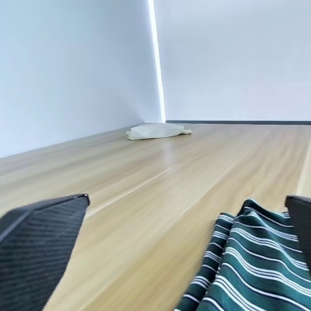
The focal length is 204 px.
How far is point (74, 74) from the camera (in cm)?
68.5
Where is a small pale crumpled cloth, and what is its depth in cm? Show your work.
Pixel: (156, 132)
Edges: (126, 133), (185, 128)
Apparent size = √((185 − 126)² + (133 − 128)²) = 59 px
True size ≈ 21.0 cm
Distance from the camera = focal length × true size / apparent size = 204 × 21.0 / 59 = 72.6 cm
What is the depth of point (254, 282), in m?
0.182
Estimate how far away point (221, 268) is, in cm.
18.7
